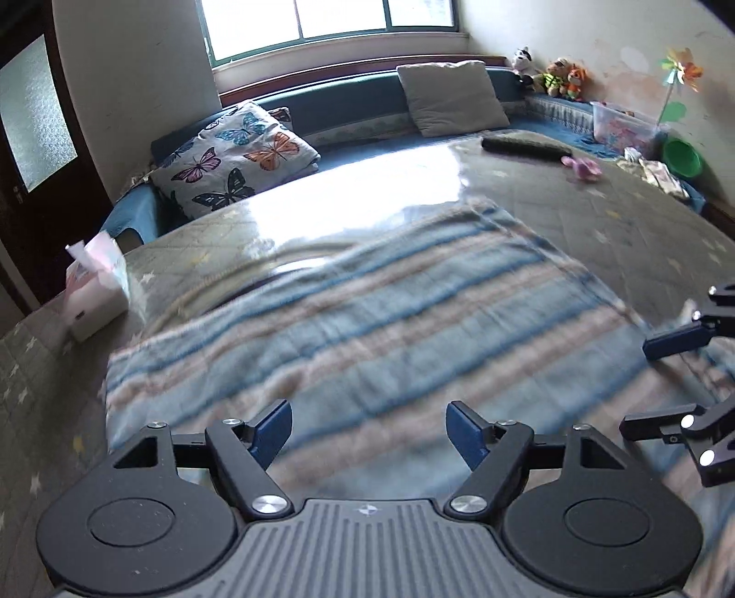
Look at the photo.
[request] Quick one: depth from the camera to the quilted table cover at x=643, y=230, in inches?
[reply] 11.9 inches
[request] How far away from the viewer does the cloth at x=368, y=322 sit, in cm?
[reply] 25.4 centimetres
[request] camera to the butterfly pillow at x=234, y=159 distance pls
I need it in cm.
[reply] 122.5 centimetres
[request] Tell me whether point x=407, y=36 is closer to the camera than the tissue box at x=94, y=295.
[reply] No
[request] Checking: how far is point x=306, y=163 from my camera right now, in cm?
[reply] 134.4 centimetres
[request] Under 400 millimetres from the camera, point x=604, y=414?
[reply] Yes
